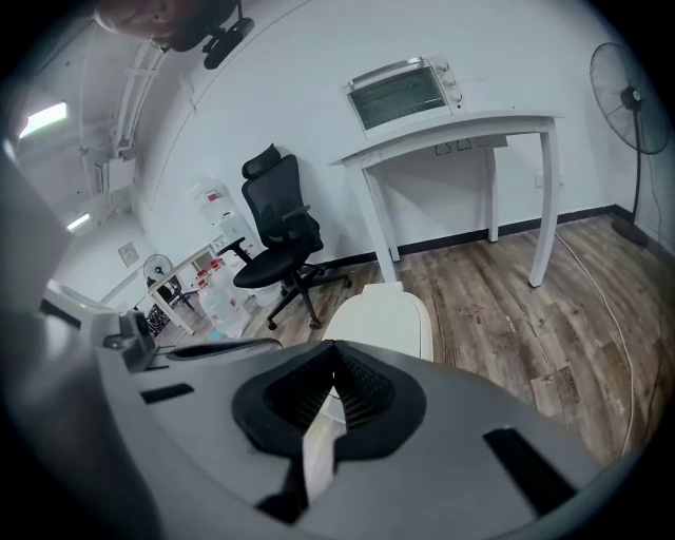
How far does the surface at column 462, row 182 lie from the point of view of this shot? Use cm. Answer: 79 centimeters
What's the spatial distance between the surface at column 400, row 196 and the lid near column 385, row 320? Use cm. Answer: 92 centimeters
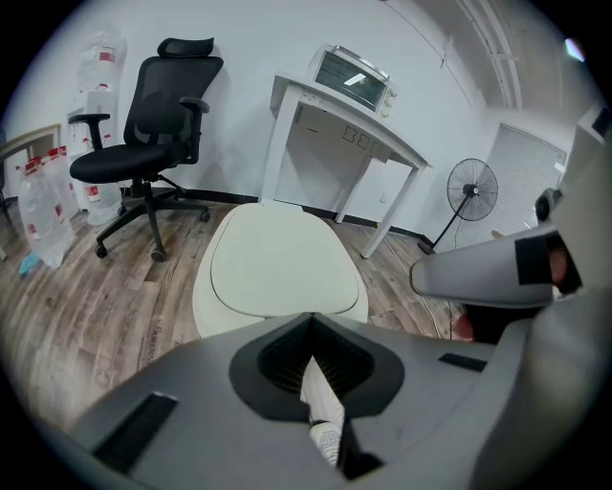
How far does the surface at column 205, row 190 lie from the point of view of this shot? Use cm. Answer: 92 centimeters
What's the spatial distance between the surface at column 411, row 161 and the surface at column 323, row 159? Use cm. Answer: 64 centimeters
